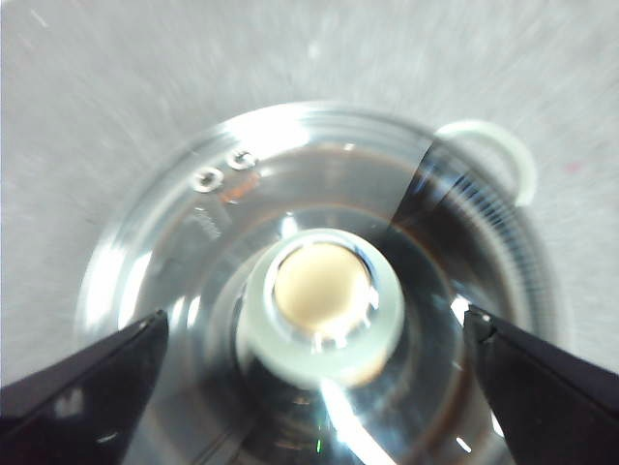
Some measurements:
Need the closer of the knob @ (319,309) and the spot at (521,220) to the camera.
The knob @ (319,309)
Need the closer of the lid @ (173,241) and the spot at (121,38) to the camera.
The lid @ (173,241)
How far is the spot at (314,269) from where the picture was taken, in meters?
Roughly 0.178 meters
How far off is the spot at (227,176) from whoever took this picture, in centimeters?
Roughly 25.9 centimeters
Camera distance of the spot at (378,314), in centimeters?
Roughly 18.4 centimeters
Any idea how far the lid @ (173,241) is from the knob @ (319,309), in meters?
Roughly 0.120 meters
